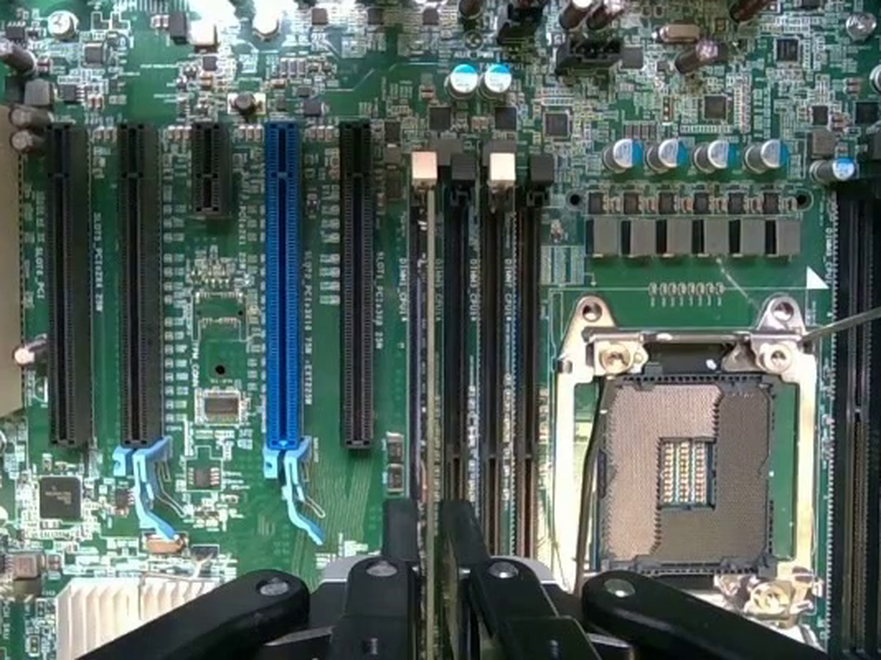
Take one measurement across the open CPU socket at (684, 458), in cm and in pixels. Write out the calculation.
Physical size ≈ 7.8 cm
Edge pixels: (552, 454), (815, 462)
Size in the image = sqrt((815 - 552)^2 + (462 - 454)^2) = 263 px
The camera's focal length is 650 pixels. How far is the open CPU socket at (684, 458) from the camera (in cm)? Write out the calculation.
Depth = focal length * physical size / size in the image = 650 * 7.8 / 263 = 19.3 cm
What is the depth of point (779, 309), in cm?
18.8
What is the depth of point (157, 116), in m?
0.19
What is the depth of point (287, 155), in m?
0.18
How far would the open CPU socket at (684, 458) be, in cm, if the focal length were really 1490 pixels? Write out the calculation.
Depth = focal length * physical size / size in the image = 1490 * 7.8 / 263 = 44.2 cm
